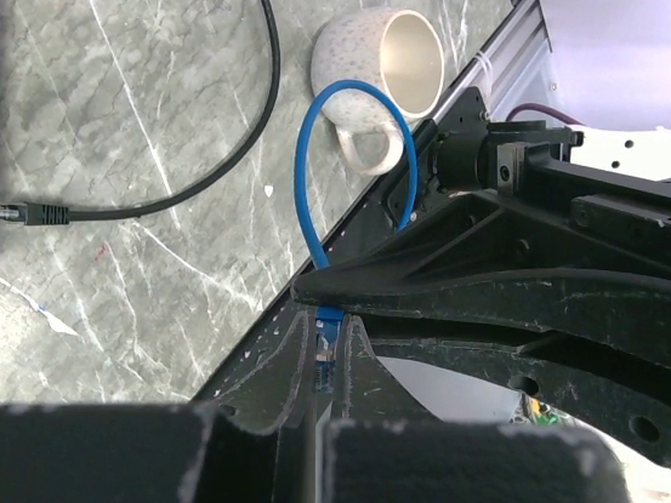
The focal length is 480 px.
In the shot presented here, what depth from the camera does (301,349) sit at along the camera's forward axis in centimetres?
10.7

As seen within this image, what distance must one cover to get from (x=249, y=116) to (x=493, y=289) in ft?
0.946

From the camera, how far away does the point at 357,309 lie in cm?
15.6

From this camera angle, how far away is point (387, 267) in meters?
0.170

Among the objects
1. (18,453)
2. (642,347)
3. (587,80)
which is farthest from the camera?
(587,80)

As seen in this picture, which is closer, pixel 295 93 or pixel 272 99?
pixel 272 99

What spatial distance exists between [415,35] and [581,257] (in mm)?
298

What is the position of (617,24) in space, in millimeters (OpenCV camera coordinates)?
(358, -289, 593)

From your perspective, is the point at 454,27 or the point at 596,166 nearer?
the point at 596,166

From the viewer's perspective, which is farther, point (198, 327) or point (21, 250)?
point (198, 327)

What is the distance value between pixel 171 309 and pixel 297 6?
10.22 inches

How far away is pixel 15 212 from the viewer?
0.267m

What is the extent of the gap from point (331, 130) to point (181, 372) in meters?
0.241

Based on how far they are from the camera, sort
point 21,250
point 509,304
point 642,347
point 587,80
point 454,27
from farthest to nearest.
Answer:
point 587,80
point 454,27
point 21,250
point 509,304
point 642,347

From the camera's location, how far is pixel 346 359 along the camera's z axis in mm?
101

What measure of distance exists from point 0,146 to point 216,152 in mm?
133

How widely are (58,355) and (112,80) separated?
7.03 inches

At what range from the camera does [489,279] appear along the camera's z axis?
0.135 m

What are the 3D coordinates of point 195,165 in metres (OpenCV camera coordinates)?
(-0.101, -0.062, 0.350)

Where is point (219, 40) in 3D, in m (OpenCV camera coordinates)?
(-0.084, -0.152, 0.349)

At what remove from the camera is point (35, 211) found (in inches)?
10.80

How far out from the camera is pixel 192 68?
1.112 feet

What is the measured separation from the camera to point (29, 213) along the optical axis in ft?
0.893
